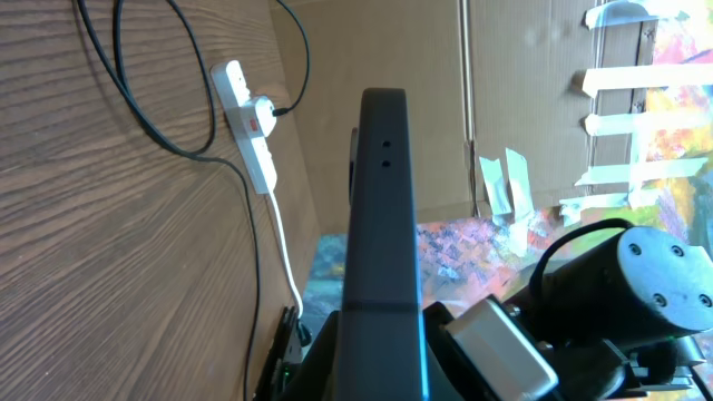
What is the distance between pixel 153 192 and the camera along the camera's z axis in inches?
13.35

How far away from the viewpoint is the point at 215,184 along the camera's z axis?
1.514 ft

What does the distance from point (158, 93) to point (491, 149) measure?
2.598ft

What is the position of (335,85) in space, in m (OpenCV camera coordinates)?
(-0.053, -0.283, 0.882)

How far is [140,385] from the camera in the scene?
11.45 inches

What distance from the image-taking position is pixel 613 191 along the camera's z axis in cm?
97.9

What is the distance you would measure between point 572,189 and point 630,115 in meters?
0.226

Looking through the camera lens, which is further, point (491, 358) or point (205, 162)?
point (205, 162)

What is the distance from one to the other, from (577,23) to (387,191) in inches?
38.86

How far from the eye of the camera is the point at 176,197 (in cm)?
37.6

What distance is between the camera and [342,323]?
66 millimetres

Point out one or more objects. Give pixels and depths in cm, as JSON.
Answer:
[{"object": "cardboard wall", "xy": [524, 67], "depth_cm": 86.3}, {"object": "dark bar", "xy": [383, 212], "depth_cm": 8.3}]

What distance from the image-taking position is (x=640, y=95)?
887 mm

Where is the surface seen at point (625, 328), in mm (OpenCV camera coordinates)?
(140, 66, 187)

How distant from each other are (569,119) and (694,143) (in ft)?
1.131

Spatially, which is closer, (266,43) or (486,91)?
(266,43)

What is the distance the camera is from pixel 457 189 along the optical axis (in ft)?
3.213

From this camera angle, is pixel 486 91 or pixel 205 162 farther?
pixel 486 91
